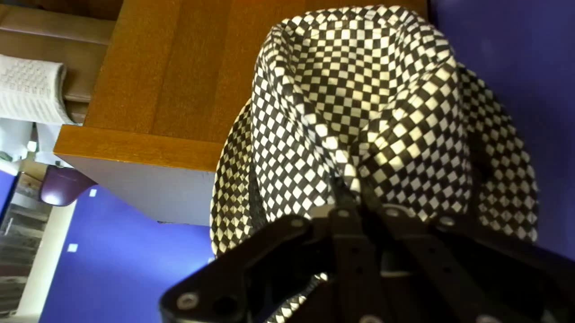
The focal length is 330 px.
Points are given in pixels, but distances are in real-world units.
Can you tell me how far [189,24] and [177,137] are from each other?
0.489ft

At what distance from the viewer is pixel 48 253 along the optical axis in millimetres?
3368

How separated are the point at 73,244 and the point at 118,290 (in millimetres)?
676

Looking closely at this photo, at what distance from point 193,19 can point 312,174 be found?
1.041ft

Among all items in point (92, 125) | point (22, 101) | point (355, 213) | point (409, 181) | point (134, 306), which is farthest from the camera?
point (134, 306)

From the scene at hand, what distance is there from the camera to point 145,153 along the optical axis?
342mm

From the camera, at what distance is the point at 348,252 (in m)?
0.096

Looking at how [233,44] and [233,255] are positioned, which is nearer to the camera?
[233,255]

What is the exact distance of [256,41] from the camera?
15.72 inches

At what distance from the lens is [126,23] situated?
39.1 centimetres

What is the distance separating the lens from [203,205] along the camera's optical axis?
1.616 feet

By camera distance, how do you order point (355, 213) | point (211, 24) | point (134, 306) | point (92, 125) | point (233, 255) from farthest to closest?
point (134, 306) → point (211, 24) → point (92, 125) → point (355, 213) → point (233, 255)

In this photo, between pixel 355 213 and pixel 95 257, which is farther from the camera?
pixel 95 257

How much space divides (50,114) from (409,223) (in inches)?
82.02

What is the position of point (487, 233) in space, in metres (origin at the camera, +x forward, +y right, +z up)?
(0.113, 0.068, -0.024)

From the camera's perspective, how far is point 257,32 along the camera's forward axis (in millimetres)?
403

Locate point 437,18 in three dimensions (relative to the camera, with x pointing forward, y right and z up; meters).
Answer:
(0.457, 0.205, 0.201)

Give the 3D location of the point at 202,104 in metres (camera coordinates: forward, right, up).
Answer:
(0.367, -0.098, 0.065)

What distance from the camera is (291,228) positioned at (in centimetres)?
11.6

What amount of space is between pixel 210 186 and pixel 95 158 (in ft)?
0.407

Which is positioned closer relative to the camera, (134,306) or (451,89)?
(451,89)

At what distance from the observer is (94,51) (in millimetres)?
1761

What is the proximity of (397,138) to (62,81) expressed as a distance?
198.1 cm
